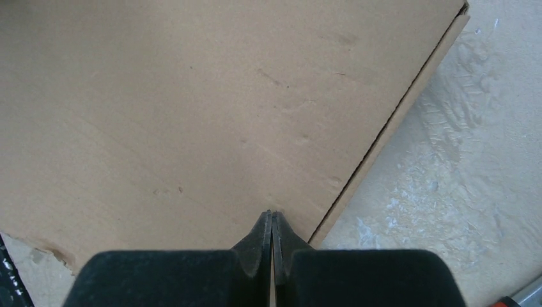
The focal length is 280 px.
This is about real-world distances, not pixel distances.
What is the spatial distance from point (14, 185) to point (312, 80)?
0.606ft

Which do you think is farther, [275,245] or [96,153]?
[96,153]

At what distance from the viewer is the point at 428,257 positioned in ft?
0.111

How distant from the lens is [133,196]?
0.521 ft

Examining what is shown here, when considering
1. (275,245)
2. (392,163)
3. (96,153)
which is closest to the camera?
(275,245)

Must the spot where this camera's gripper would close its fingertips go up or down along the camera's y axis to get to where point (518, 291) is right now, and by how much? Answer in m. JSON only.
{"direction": "down", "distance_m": 0.071}

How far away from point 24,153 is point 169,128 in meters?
0.091

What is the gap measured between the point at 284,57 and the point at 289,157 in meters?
0.054

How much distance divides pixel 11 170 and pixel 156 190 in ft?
0.298

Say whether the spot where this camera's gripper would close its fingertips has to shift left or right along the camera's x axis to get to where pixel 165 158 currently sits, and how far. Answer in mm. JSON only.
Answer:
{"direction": "left", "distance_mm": 61}

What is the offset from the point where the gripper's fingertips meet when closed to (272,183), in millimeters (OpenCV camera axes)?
(0, -12, 4)

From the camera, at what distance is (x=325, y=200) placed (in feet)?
0.489

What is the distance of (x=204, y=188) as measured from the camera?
0.156 metres

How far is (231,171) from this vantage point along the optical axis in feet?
0.505

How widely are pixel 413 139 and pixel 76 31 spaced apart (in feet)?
0.752

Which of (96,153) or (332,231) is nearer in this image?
(96,153)

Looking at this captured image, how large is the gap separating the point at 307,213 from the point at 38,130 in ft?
0.542

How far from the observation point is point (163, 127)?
0.157m

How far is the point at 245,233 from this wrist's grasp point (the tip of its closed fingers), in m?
0.023

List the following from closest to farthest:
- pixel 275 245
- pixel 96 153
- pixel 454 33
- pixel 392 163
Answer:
pixel 275 245 → pixel 454 33 → pixel 96 153 → pixel 392 163

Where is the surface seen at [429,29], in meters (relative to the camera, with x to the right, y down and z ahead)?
(0.077, -0.065, 0.138)

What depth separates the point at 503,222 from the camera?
0.198 meters

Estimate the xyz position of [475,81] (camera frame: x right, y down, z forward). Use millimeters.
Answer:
(142, -54, 196)

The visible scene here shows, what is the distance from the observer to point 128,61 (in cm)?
15.8

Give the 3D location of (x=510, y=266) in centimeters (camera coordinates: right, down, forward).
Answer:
(17.0, 7.9, 19.9)

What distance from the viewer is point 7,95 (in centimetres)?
16.4
